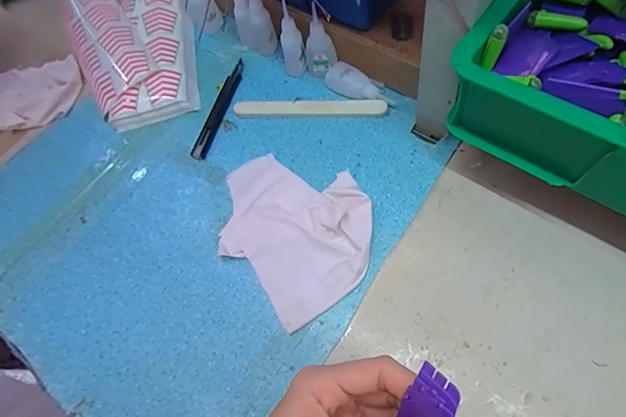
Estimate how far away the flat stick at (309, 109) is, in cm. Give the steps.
Opposite edges: (232, 108), (388, 108)
Physical size ≈ 17.9 cm
Size in pixels = 388 − 232 = 156 px
Focal length ≈ 380 px
Distance = focal length × physical size / size in pixels = 380 × 17.9 / 156 = 43.6 cm
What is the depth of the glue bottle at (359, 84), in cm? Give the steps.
Opposite edges: (327, 71), (395, 104)
Physical size ≈ 8.8 cm
Size in pixels = √((395 − 327)² + (104 − 71)²) = 76 px
Distance = focal length × physical size / size in pixels = 380 × 8.8 / 76 = 44.0 cm
